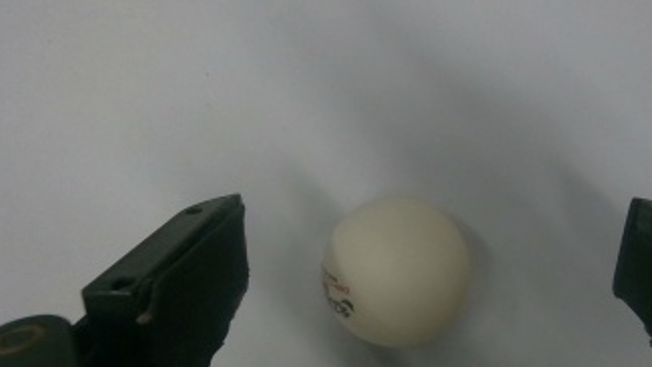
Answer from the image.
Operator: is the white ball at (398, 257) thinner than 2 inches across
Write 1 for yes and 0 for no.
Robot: 1
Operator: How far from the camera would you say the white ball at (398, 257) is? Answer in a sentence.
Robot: The distance between the camera and the white ball at (398, 257) comes out to 4.1 inches.
